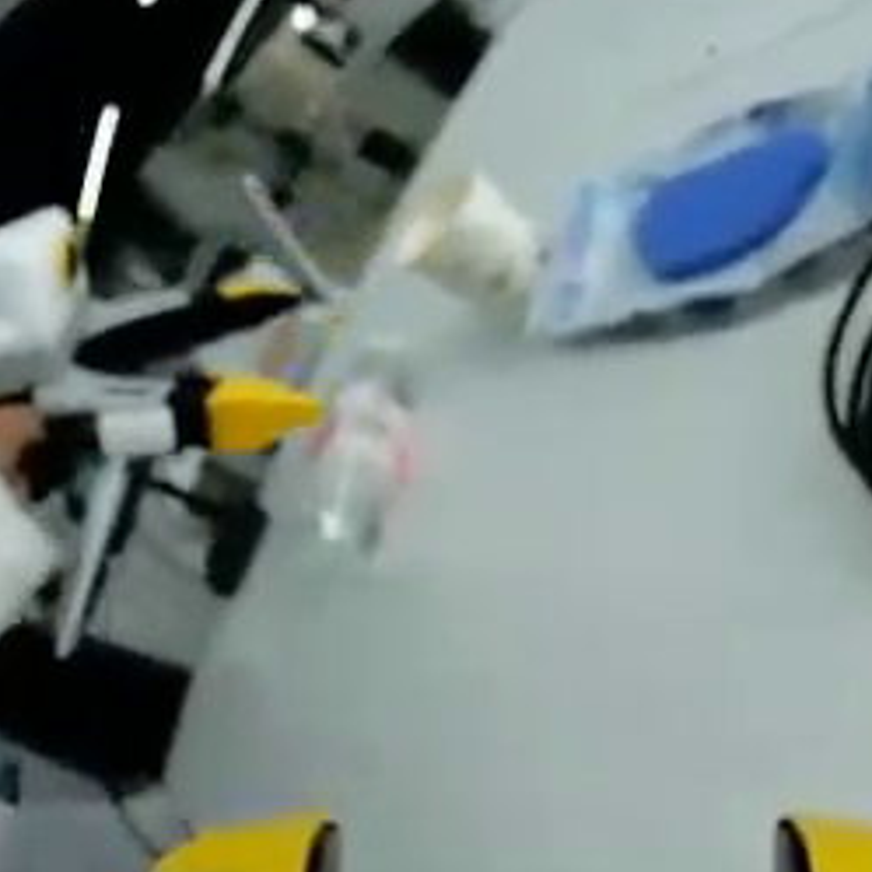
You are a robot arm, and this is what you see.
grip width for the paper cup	5.9 cm
